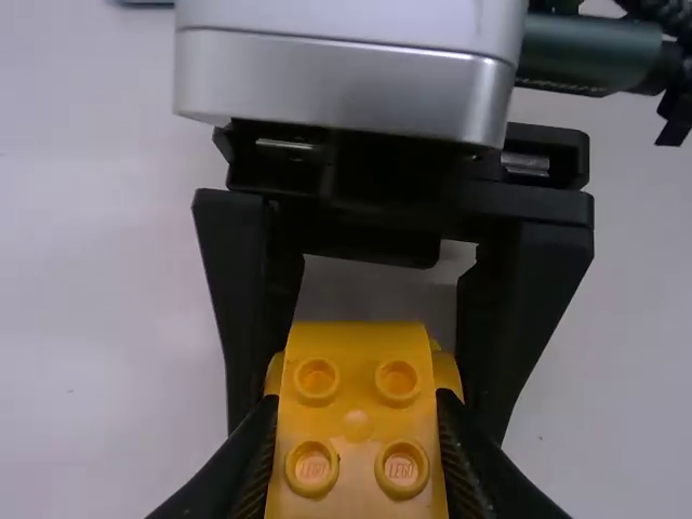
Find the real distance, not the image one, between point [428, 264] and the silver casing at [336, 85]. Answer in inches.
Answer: 3.8
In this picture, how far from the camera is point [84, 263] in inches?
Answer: 7.2
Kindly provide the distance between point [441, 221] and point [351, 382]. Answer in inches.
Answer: 1.9
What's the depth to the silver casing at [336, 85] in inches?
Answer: 2.5
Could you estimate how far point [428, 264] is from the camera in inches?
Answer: 5.9
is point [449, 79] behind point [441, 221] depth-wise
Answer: nope
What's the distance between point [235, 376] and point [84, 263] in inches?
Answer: 4.6
